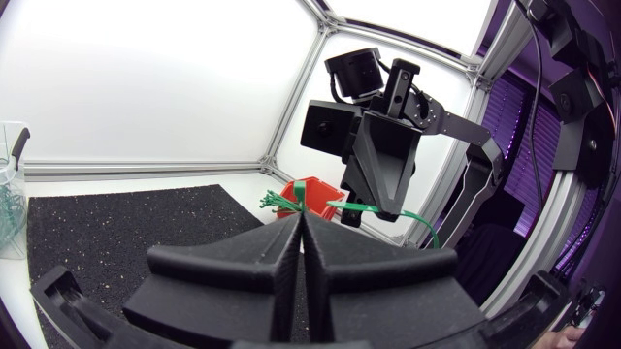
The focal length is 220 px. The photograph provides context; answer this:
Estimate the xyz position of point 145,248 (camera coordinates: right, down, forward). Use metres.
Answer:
(-0.290, 0.167, 0.307)

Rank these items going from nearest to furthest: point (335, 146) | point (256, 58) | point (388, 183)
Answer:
point (388, 183)
point (335, 146)
point (256, 58)

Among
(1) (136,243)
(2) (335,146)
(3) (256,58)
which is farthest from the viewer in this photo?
(3) (256,58)

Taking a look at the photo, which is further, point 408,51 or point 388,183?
point 408,51

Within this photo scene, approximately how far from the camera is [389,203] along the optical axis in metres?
0.110

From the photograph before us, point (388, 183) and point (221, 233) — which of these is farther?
point (221, 233)

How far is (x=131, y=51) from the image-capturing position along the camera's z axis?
370mm

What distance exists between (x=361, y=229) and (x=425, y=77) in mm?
651

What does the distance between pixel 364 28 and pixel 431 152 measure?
23.04 inches

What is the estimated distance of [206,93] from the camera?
0.631 meters

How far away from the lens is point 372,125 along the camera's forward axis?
15.6 cm

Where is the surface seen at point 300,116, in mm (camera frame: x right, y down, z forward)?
(-6, -188, 982)

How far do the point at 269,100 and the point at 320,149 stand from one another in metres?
0.723

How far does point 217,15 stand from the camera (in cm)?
51.4

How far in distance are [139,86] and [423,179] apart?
965 mm

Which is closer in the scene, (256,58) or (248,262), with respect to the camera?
(248,262)

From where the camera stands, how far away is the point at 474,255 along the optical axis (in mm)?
693

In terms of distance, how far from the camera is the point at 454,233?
12.92 inches

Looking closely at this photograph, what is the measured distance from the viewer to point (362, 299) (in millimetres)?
34

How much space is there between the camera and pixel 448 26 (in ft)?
1.635

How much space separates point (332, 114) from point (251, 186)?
672 millimetres

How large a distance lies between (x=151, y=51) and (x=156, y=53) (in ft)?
0.055

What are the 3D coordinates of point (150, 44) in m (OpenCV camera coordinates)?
(-0.380, -0.289, 0.404)
